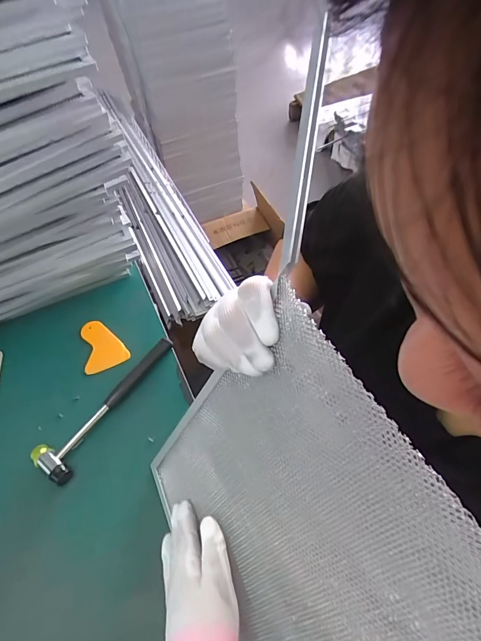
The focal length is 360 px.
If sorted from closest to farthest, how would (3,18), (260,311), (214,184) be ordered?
(260,311) → (3,18) → (214,184)

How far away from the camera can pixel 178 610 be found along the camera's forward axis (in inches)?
11.80

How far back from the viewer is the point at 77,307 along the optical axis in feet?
2.098

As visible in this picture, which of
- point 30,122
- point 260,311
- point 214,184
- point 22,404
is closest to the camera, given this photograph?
point 260,311

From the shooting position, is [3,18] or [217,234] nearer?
[3,18]

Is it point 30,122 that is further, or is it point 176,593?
point 30,122

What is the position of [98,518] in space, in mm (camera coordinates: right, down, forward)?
(-186, 258, 469)

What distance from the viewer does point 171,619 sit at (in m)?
0.297

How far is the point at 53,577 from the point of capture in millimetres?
428

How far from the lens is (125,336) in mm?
600

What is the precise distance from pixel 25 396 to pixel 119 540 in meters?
0.258

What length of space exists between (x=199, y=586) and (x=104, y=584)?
197 millimetres

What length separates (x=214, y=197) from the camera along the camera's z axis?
167.7 centimetres

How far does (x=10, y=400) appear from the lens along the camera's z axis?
54.8 cm

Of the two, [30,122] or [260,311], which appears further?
[30,122]

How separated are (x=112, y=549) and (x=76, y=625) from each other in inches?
3.06

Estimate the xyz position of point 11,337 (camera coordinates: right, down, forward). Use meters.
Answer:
(-0.390, 0.028, 0.611)

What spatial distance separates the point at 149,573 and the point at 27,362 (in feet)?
1.219

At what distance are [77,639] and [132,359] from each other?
343 millimetres

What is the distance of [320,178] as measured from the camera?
1313 millimetres

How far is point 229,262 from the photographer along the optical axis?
49.13 inches

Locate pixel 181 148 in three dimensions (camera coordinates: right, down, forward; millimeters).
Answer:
(-240, -697, 1453)

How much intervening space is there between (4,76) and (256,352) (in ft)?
1.253
